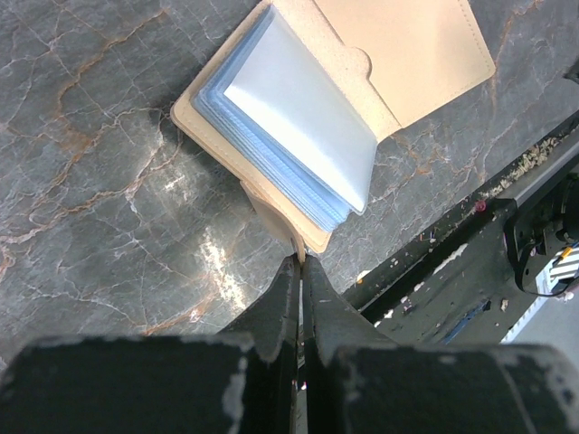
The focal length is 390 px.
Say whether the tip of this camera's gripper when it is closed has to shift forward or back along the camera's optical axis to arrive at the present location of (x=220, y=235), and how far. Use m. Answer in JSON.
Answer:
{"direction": "forward", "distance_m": 0.046}

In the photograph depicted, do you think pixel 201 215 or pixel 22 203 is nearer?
pixel 22 203

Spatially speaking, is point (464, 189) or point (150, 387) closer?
point (150, 387)

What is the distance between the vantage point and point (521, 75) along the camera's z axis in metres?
0.324

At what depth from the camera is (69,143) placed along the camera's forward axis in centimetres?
15.7

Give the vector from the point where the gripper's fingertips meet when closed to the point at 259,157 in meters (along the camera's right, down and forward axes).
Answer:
(-0.018, -0.045, 0.025)

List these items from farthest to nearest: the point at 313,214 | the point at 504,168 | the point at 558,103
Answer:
1. the point at 558,103
2. the point at 504,168
3. the point at 313,214

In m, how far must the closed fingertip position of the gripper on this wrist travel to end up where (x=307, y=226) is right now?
0.052

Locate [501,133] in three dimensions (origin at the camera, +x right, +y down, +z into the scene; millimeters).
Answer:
(176, -70, 316)

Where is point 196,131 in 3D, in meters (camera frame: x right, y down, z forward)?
(-0.038, -0.035, 0.162)

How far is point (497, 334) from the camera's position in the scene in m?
0.340

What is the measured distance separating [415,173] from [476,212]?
107mm

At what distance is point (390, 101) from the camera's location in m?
0.235

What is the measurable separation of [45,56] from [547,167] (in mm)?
408

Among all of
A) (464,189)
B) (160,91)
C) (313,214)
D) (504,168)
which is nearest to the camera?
(160,91)

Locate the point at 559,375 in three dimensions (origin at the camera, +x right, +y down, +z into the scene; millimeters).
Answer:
(22, 13, 31)

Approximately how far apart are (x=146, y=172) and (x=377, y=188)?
5.51 inches

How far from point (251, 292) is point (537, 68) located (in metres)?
0.323

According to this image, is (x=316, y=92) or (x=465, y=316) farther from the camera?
(x=465, y=316)

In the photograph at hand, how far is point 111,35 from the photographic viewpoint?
0.161 metres

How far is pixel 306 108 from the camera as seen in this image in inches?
7.34

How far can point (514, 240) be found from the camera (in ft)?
1.081

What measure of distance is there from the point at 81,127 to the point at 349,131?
0.126 meters

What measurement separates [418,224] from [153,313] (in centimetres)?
18.2

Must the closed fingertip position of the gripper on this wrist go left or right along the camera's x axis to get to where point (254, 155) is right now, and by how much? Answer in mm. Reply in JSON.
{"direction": "left", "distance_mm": 20}

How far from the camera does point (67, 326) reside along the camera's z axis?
164 millimetres

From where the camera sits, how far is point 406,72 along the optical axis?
0.218m
